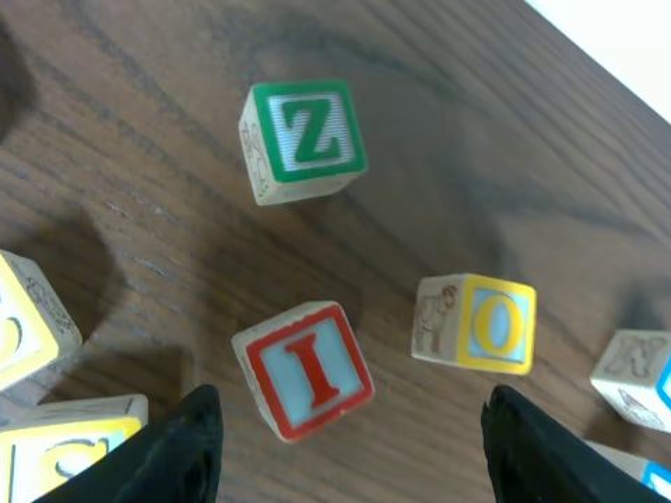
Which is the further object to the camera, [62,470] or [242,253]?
[242,253]

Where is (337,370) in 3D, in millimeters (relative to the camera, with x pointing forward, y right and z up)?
(127, 1, -33)

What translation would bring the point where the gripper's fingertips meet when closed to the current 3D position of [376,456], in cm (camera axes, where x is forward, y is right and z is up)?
(6.4, 1.3, -3.9)

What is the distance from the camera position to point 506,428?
82mm

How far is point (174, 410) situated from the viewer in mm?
81

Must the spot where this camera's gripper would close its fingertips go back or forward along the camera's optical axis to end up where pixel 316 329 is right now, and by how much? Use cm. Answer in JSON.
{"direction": "forward", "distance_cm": 3.1}

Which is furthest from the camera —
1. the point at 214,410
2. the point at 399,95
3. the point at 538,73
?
the point at 538,73

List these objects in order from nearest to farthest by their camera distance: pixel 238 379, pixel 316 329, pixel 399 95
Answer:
pixel 316 329 → pixel 238 379 → pixel 399 95

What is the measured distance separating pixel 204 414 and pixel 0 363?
0.053 meters

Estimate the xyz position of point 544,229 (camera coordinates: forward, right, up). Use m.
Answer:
(0.196, 0.092, 0.010)

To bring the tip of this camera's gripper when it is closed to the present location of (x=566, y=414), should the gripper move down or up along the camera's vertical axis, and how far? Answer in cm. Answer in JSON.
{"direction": "down", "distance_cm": 3.5}

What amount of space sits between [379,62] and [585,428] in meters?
0.176

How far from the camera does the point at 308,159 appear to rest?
0.132m

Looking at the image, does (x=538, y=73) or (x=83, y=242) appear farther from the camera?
(x=538, y=73)

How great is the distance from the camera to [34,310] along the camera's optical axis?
106 mm

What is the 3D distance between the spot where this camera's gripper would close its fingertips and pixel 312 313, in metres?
0.037

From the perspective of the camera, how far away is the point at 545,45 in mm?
208

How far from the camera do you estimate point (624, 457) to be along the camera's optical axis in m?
0.168

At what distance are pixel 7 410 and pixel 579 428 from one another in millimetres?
207

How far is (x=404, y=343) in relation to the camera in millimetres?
168

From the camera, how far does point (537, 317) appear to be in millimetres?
189

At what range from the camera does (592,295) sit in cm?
20.0

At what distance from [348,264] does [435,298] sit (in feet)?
0.108

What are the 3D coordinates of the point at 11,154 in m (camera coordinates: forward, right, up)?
(0.134, -0.094, 0.028)

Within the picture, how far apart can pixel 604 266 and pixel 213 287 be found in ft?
0.569

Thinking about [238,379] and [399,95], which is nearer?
[238,379]

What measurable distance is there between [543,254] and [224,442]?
0.147 meters
